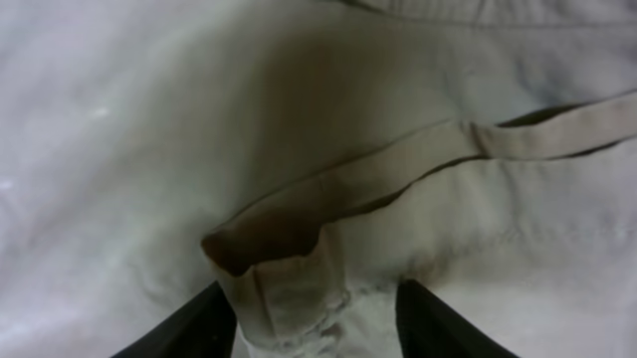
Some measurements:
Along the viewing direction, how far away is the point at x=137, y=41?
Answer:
9.2 cm
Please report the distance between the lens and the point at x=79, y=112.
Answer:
10.1 cm
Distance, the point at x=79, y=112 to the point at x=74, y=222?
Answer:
3.8 cm
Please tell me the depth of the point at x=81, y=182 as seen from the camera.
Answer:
10.6 cm
